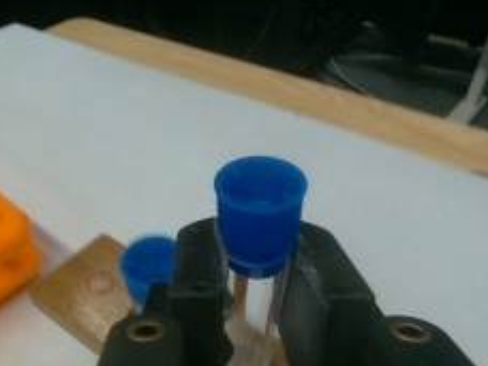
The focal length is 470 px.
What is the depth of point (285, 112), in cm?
39.5
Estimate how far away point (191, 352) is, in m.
0.076
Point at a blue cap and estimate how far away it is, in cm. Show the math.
Pixel: (260, 183)
Edge pixels: (261, 157), (261, 277)
Span in the image = 277 - 157 = 120 px
True span ≈ 1.9 cm
Distance = focal length * true span / span in the image = 470 * 1.9 / 120 = 7.4 cm
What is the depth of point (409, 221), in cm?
29.4
